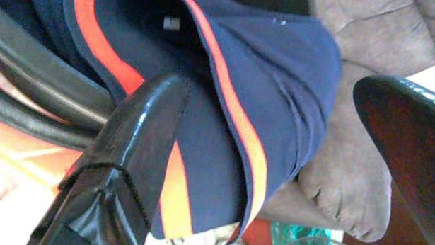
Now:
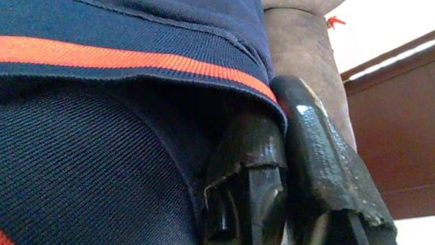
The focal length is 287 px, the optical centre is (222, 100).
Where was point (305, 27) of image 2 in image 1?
hidden
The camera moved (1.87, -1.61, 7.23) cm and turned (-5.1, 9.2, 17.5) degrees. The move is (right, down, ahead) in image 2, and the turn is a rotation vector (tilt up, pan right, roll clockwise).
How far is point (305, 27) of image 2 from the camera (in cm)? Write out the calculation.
Match in image 1: hidden, so can't triangulate
Depth by eye ≈ 89.4 cm
